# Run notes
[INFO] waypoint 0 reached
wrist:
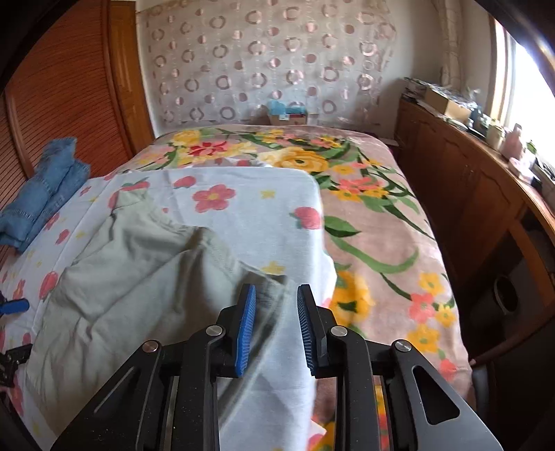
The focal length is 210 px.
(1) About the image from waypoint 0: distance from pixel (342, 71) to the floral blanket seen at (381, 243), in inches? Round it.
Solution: 63 in
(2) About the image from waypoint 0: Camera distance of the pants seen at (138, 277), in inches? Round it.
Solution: 6 in
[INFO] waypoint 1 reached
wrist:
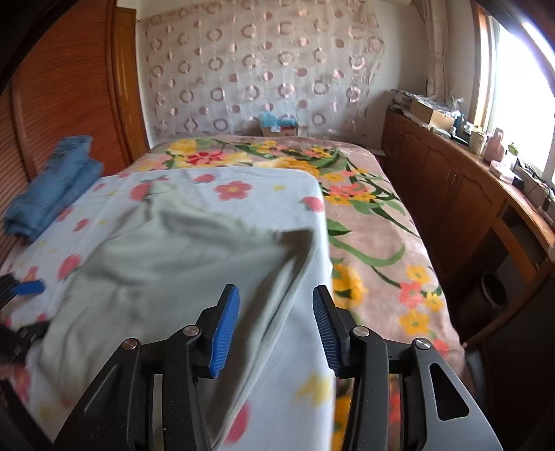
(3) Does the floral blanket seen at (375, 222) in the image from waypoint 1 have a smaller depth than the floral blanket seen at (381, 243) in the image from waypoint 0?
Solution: No
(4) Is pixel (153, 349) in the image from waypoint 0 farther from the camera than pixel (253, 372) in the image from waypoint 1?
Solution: No
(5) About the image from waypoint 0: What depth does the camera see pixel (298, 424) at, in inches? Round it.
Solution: 4 in
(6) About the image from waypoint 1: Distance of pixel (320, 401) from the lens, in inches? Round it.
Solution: 4 in
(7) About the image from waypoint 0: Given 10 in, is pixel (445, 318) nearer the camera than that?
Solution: No
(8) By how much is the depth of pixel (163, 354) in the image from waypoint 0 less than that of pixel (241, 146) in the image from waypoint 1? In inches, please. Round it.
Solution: 45 in
